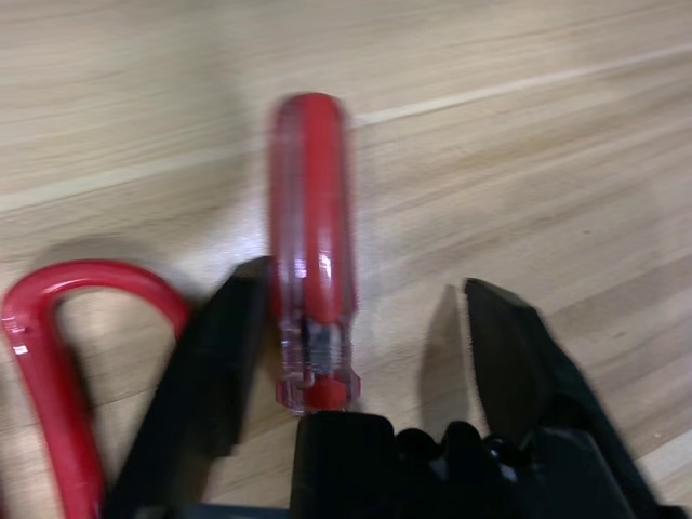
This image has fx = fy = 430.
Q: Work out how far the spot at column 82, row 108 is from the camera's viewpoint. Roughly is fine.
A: about 0.12 m
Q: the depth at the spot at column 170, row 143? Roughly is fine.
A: about 0.13 m
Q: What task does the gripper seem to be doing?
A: Reaching to grasp a tool
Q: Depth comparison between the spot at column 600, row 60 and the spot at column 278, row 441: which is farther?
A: the spot at column 600, row 60
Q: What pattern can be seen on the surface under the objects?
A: It has a light wood-grain pattern with streaks and thin pale lines.
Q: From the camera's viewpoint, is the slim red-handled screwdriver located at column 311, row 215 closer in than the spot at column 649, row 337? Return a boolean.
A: true
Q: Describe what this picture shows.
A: A black gripper with open jaws is over a light wooden surface, with a red and clear plastic tool handle between the jaws and a curved, glossy red object at the left.
